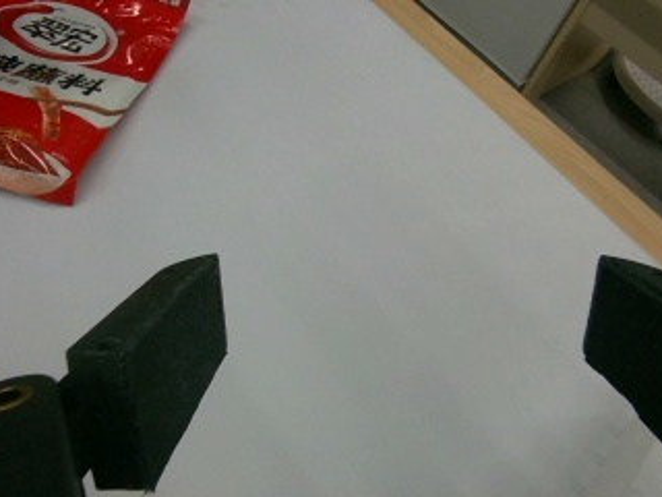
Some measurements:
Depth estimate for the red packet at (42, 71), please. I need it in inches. 13.0 inches, roughly.
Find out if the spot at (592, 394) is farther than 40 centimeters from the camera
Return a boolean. false
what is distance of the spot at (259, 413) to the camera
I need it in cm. 24.2 centimeters or so.
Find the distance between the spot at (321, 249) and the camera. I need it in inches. Approximately 12.0 inches.
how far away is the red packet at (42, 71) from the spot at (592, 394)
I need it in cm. 43.8 centimeters or so.
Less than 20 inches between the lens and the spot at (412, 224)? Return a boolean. true
